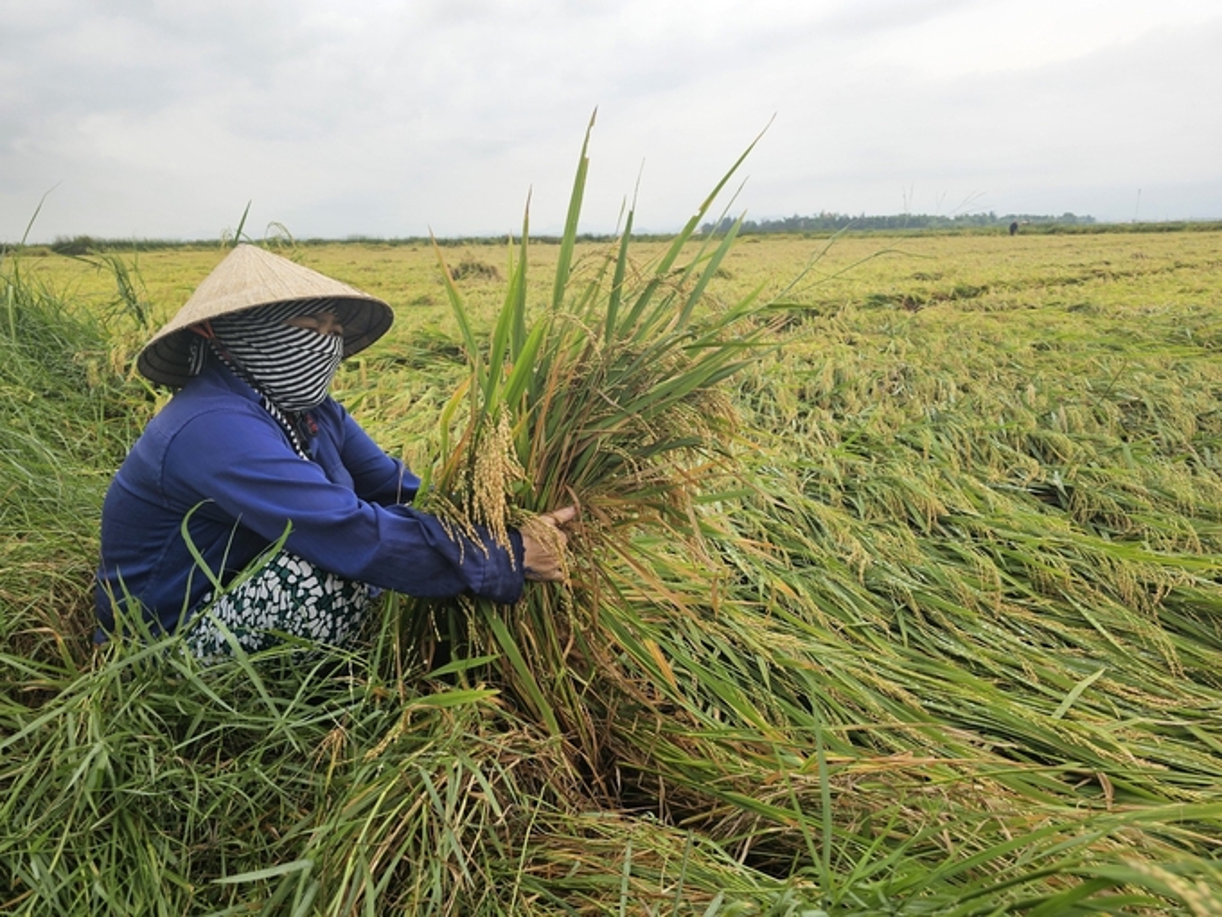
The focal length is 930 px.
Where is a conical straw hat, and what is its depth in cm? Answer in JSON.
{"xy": [250, 293], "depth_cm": 148.7}
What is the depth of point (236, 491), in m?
1.45
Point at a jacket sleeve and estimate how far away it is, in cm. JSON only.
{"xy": [329, 513], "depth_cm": 143.5}
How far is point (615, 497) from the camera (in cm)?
155.7
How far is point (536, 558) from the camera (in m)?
1.47
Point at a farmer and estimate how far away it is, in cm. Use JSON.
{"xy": [277, 479], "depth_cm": 143.7}
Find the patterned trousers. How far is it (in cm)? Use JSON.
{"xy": [279, 610], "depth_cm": 151.6}
